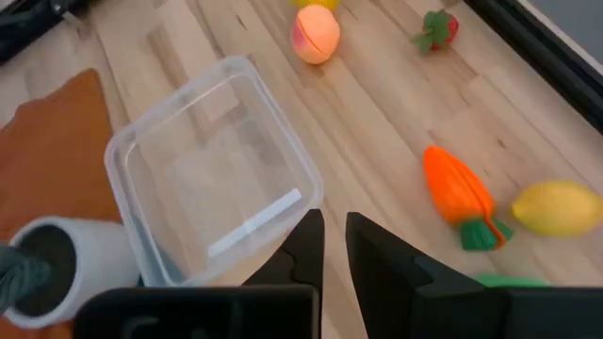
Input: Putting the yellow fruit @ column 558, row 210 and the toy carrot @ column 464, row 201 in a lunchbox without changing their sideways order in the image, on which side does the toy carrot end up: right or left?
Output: left
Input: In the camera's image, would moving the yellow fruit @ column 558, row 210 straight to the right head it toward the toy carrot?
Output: no
